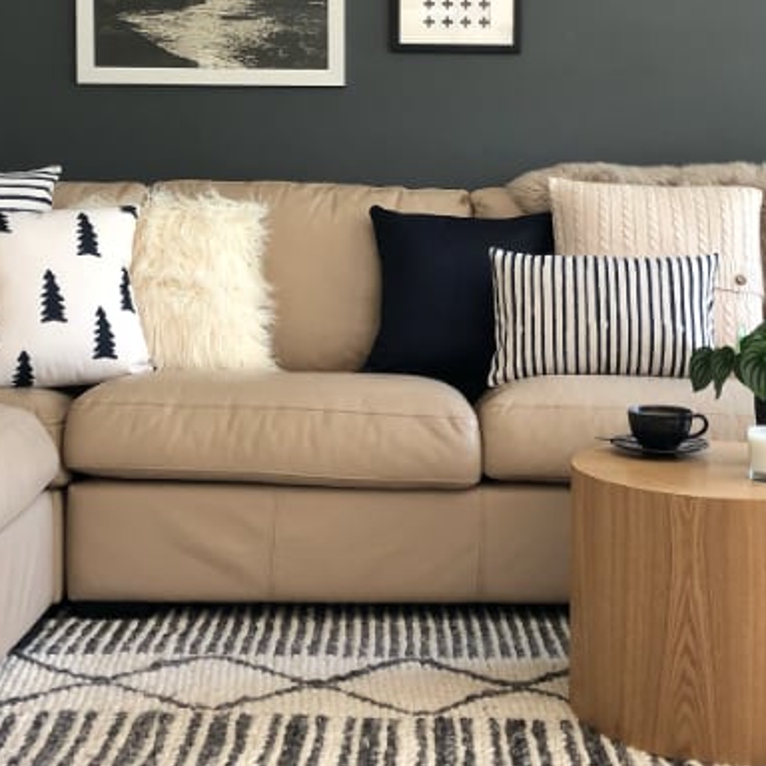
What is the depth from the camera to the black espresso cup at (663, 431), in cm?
214.3
